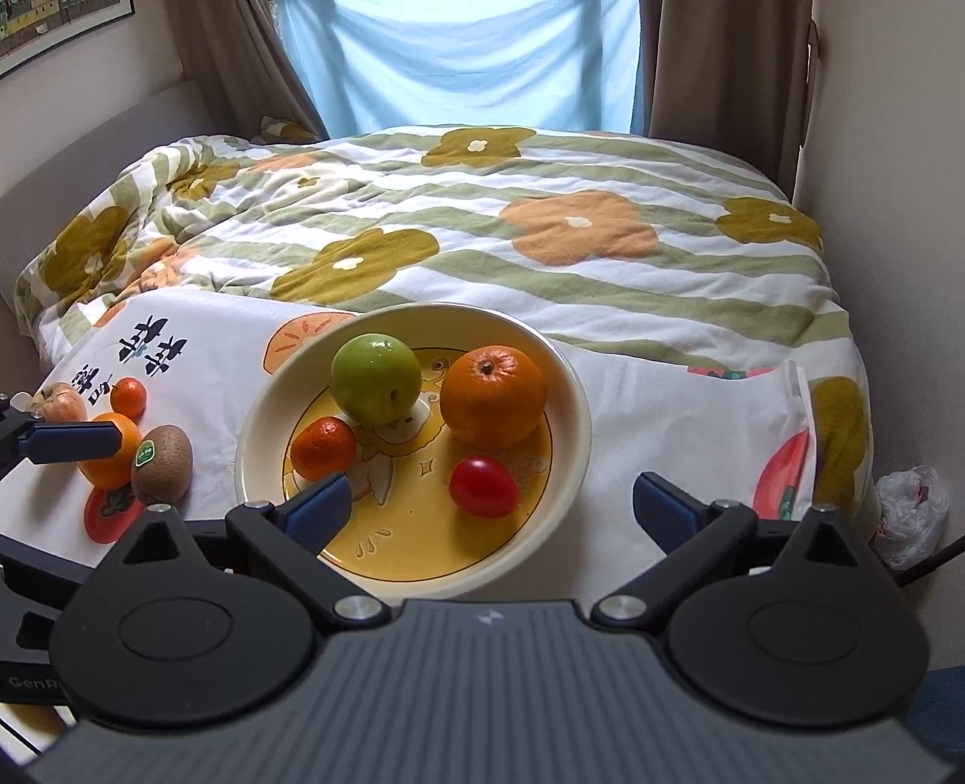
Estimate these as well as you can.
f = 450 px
Q: From the camera's view, which way should the big orange at pixel (x=493, y=395) be slid if it is meant to get closer to the kiwi sideways: right or left?
A: left
Q: Suppose a tracker confused the two and placed the mandarin at pixel (x=322, y=448) at the tomato at pixel (x=484, y=485)'s location. In the image, is its error toward the left or right?
A: right
Q: If the box drawn around the kiwi is expanded until it covers the tomato at pixel (x=484, y=485) too, which vertical edge of the box stays where it was, the left or right one?
A: left
